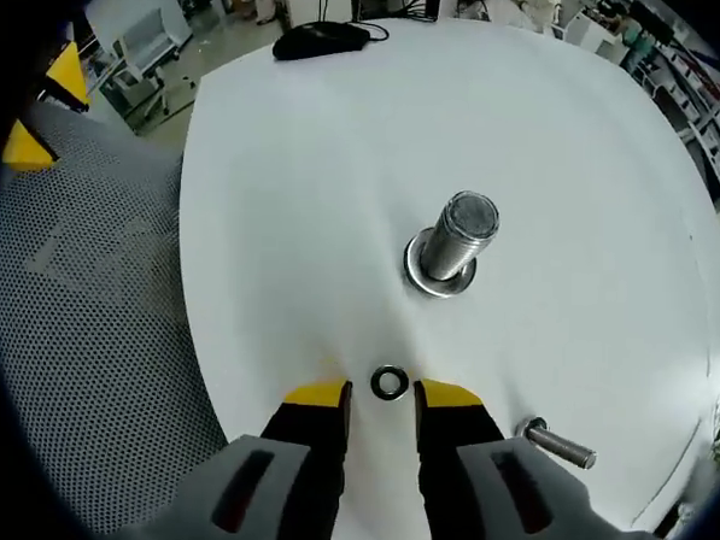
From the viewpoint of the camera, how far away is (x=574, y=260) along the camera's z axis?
129 mm

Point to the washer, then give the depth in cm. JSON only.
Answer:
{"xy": [390, 381], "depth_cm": 12.2}

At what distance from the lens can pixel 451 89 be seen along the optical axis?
177 mm

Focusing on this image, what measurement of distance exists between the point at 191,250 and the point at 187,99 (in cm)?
250.7

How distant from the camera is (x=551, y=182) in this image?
0.15 m

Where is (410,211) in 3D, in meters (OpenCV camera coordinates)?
(0.030, -0.035, 0.146)

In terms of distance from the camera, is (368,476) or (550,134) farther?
(550,134)

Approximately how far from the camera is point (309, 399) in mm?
84

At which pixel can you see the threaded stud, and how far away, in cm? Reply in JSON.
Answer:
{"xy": [452, 246], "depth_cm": 8.1}

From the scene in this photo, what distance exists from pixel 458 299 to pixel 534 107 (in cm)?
21.8

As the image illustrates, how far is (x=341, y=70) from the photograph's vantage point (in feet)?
0.64

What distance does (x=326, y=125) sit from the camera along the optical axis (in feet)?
0.56

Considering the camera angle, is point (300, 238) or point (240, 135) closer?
point (300, 238)

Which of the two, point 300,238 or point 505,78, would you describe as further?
point 505,78

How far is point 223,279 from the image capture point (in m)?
0.14

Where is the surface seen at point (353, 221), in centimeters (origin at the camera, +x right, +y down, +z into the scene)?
(-0.4, -2.8, 14.7)

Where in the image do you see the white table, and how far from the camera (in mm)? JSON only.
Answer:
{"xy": [296, 164], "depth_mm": 162}

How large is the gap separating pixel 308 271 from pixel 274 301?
0.03 metres

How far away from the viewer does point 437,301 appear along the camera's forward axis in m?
0.13

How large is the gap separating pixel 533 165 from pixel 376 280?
0.496 feet
